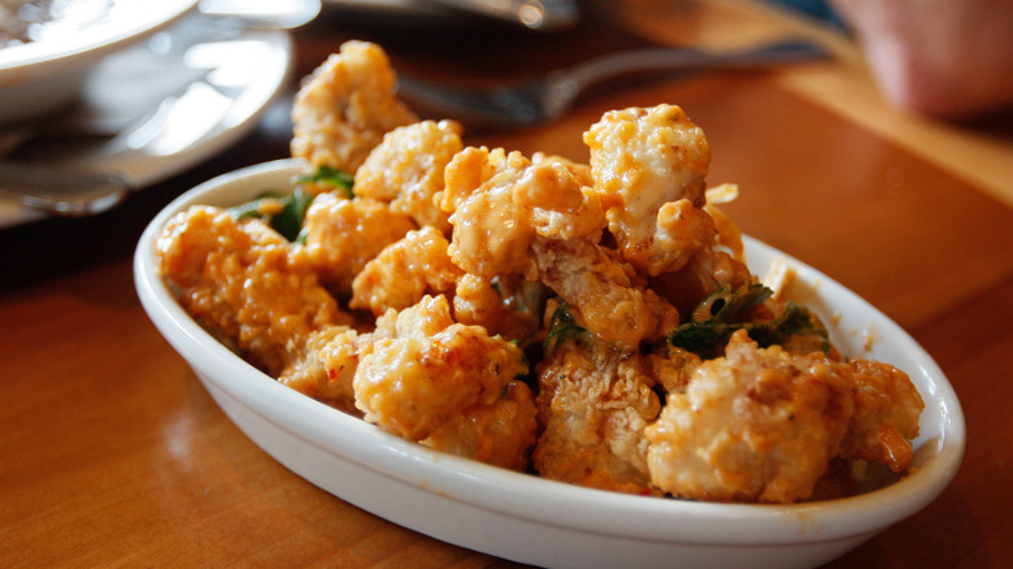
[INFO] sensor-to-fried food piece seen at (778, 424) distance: 0.259 metres.
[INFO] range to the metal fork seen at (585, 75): 0.516 metres.
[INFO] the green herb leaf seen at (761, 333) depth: 0.303 metres.
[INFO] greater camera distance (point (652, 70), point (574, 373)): Point (652, 70).
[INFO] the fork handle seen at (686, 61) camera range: 0.535 metres.
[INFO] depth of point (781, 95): 0.524 metres.
